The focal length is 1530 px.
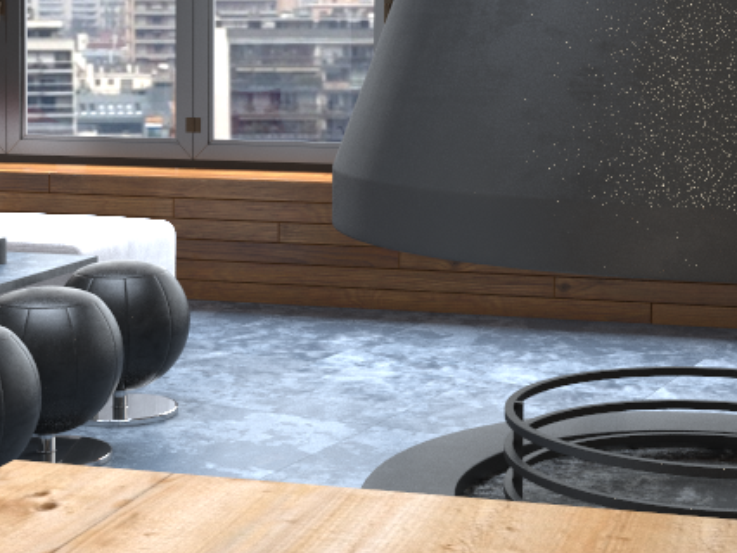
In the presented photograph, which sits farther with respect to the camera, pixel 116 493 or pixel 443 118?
pixel 443 118

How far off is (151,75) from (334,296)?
4.84 ft

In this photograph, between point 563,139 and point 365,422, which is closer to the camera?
point 563,139

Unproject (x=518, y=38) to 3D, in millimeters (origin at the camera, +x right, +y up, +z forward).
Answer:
(190, 302, 1930)

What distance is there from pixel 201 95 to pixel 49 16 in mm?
863

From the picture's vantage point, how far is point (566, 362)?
5459 millimetres

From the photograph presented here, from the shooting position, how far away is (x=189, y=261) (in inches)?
265

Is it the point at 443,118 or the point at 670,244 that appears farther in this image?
the point at 443,118

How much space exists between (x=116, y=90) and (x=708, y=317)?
2.96 metres

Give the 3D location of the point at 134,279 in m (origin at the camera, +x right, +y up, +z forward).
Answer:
(-0.68, 0.00, 4.54)

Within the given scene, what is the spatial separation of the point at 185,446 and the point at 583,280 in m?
2.38

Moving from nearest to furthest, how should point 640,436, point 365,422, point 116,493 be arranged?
1. point 116,493
2. point 640,436
3. point 365,422

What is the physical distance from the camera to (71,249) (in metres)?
5.21

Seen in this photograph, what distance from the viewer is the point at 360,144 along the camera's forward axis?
7.11ft

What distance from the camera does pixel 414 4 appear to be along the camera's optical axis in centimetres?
214

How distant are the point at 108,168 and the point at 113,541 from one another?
5959 millimetres

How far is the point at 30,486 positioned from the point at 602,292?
4.96 meters

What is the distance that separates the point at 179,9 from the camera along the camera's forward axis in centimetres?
707

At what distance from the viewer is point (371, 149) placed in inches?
83.5

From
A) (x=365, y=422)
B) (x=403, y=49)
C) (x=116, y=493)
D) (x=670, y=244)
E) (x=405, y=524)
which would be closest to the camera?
(x=405, y=524)

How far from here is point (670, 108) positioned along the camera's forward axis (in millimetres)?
1810

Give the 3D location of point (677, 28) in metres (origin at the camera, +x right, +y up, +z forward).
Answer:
(0.37, 0.30, 1.83)

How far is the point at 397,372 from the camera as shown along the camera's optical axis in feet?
17.4
